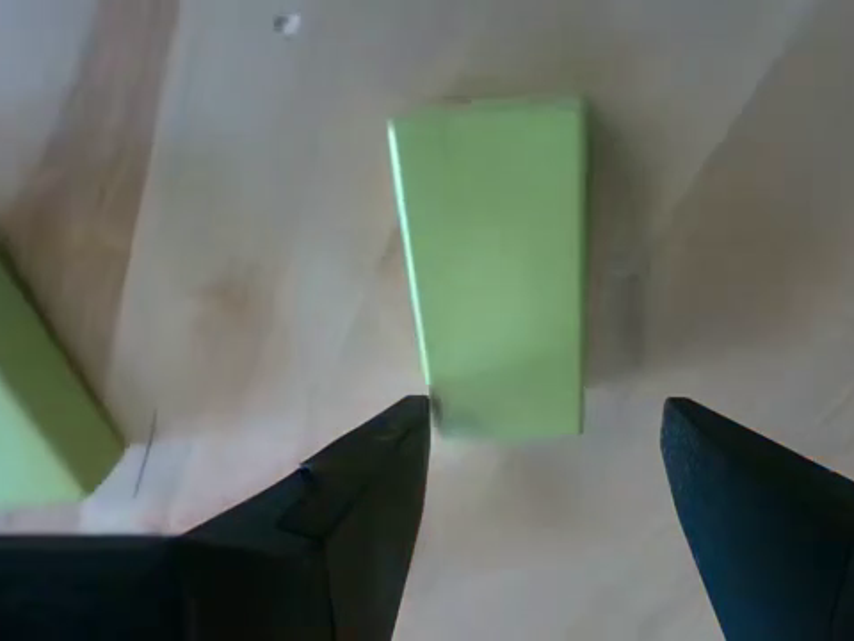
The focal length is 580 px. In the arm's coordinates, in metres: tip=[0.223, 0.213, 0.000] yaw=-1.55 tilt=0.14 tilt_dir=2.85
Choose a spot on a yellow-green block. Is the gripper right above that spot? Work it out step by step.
Yellow-green block: at (27, 446)
Where the gripper would land: (557, 425)
Error right in the image ≈ -0.107 m
Error up in the image ≈ -0.006 m
Image right, in the arm's axes = (cos(yaw), sin(yaw)) = (cos(-1.55), sin(-1.55)) = (0.021, -1.000)
Image up, in the arm's axes = (-sin(yaw), cos(yaw)) = (1.000, 0.021)
Move = error right × image right + error up × image up = -0.107 × (0.021, -1.000) + (-0.006) × (1.000, 0.021) = (-0.008, 0.107) m
New position = tip + move = (0.223, 0.213) + (-0.008, 0.107) = (0.215, 0.320) m
Distance to move = √((-0.008)² + 0.107²) = 0.107 m
Lined up (within 0.02 m)? 0.107 ≥ 0.02, so no
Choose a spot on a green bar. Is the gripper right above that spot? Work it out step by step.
Green bar: at (490, 168)
Where the gripper would land: (557, 425)
Error right in the image ≈ -0.012 m
Error up in the image ≈ 0.048 m
Image right, in the arm's axes = (cos(yaw), sin(yaw)) = (cos(-1.55), sin(-1.55)) = (0.021, -1.000)
Image up, in the arm's axes = (-sin(yaw), cos(yaw)) = (1.000, 0.021)
Move = error right × image right + error up × image up = -0.012 × (0.021, -1.000) + 0.048 × (1.000, 0.021) = (0.048, 0.013) m
New position = tip + move = (0.223, 0.213) + (0.048, 0.013) = (0.271, 0.226) m
Distance to move = √(0.048² + 0.013²) = 0.050 m
Lined up (within 0.02 m)? 0.050 ≥ 0.02, so no
